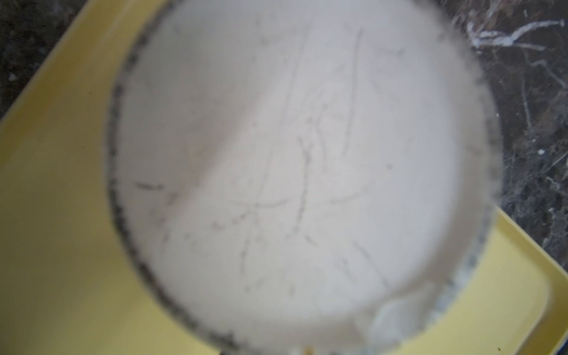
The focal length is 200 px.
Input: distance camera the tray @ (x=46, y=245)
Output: Looking through the camera, the tray @ (x=46, y=245) is about 11.8 cm away.
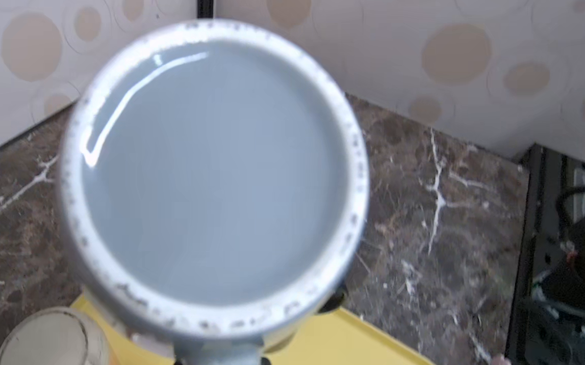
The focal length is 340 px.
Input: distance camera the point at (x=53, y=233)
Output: Looking through the camera, the point at (x=53, y=233) is about 39.7 cm away.
